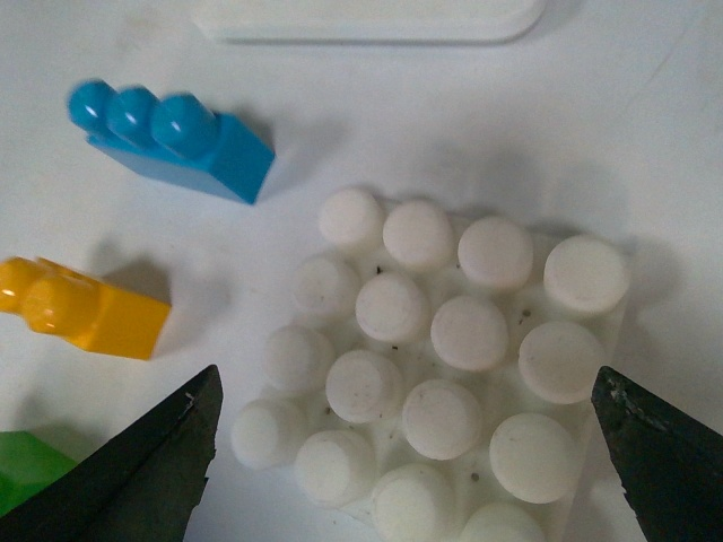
Operator: Which side of the fingers is the blue brick on, and how far over?
Robot: 0.091 metres left.
Operator: How far must you still advance to be level with the blue brick?
Robot: Around 0.138 metres.
Operator: In its own camera frame, must the tool tip rise or drop to point straight at the blue brick?
Robot: Up.
